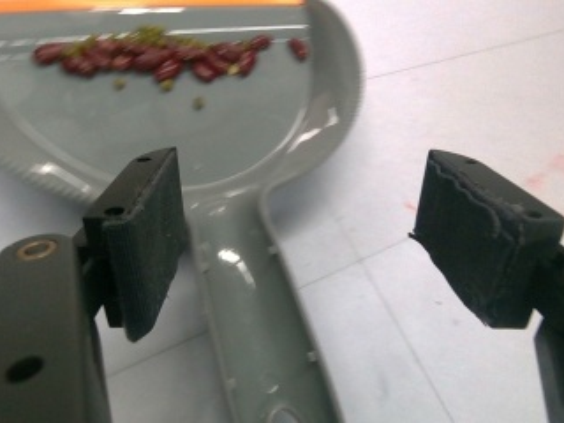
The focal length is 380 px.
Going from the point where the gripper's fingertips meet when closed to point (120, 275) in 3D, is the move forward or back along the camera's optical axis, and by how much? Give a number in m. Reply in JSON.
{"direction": "back", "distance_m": 0.032}

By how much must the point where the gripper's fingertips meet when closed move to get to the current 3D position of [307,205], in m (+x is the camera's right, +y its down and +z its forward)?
(0.008, 0.002, 0.067)

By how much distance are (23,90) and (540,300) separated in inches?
8.10

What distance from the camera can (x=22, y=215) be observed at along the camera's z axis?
14.6 cm

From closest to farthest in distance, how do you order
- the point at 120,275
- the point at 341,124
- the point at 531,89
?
the point at 120,275 → the point at 341,124 → the point at 531,89

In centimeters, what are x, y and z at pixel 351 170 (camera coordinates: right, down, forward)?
(3.4, -2.0, 18.8)

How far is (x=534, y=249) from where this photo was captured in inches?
2.96

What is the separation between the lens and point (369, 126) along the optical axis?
20.4 cm

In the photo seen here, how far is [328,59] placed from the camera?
220 millimetres

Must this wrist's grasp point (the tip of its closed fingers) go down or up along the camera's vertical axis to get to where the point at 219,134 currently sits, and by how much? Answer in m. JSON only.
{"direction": "up", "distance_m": 0.032}

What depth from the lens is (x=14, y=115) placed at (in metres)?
0.164

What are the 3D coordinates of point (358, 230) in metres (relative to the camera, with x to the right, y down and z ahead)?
(0.035, 0.008, 0.174)

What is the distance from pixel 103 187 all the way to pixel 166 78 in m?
0.067

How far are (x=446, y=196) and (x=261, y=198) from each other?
85mm

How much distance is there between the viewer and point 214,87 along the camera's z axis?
0.195 metres

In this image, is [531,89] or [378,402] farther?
[531,89]

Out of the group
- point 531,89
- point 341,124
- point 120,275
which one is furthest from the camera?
point 531,89

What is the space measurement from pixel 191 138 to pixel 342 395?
0.414 feet

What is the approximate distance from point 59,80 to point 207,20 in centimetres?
8.6

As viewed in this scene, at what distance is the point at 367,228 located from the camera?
0.175 meters

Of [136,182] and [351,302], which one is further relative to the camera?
[351,302]

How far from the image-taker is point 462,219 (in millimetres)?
90

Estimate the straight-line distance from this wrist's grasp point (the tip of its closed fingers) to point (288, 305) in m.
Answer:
0.052

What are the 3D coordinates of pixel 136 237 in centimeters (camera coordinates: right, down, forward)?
(-2.8, 0.5, 7.4)

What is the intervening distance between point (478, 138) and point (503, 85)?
0.055m

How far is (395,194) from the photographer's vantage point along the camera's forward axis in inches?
7.35

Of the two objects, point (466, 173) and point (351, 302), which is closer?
point (466, 173)
